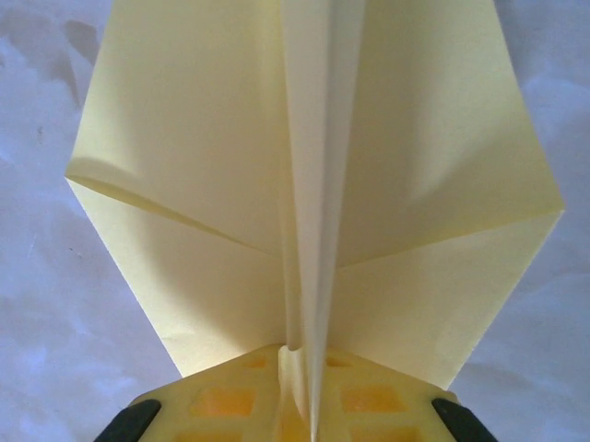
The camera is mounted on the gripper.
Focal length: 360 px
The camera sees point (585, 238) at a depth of 0.077 m.
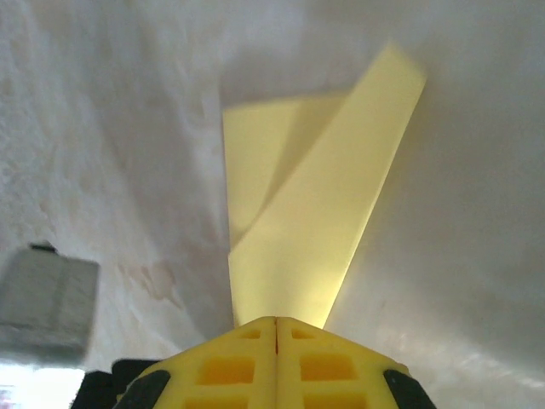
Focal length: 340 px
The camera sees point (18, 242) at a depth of 0.455 m.
